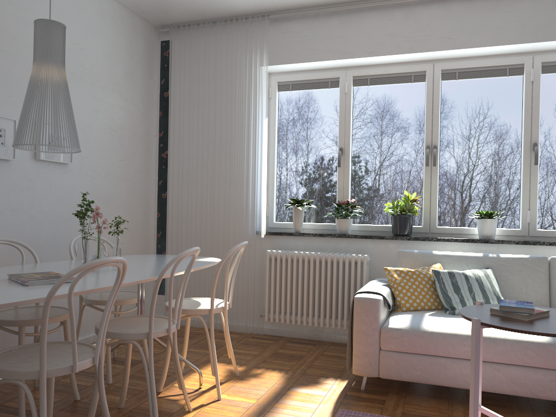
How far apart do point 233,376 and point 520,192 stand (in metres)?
2.68

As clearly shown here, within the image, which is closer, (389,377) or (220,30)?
(389,377)

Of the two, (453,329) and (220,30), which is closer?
(453,329)

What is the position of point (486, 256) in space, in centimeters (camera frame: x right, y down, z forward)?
(151, 29, 348)

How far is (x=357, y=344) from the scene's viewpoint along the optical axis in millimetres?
2975

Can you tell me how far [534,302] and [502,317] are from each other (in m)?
1.47

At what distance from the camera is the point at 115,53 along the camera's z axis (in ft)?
13.7

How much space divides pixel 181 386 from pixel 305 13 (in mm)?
3223

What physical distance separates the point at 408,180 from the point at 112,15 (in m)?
2.93

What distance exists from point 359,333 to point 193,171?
7.71 ft

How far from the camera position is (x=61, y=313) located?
2703mm

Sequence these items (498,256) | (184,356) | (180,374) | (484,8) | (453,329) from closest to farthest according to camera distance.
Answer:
(180,374)
(453,329)
(184,356)
(498,256)
(484,8)

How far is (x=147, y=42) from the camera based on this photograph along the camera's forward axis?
4.62 metres

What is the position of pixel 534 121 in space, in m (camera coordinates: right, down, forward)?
(2.05, -0.77, 3.86)

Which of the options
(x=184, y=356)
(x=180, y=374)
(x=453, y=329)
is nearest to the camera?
(x=180, y=374)

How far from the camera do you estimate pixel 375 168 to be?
4321 mm

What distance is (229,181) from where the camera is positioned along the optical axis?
4.43m

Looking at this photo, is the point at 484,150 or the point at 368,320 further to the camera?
the point at 484,150

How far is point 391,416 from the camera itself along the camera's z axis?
2636mm

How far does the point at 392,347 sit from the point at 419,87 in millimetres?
2380

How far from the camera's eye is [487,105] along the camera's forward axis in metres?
4.01

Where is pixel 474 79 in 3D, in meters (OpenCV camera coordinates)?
(1.65, -1.16, 4.05)

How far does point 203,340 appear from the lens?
13.5 feet
